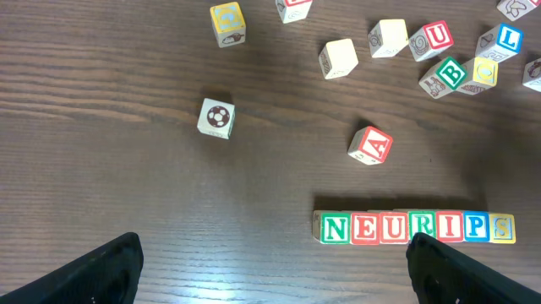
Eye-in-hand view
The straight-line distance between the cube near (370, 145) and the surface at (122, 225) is 10.2 inches.
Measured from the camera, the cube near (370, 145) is 11.0 inches away.
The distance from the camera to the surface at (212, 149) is 11.4 inches.
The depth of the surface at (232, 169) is 11.4 inches.
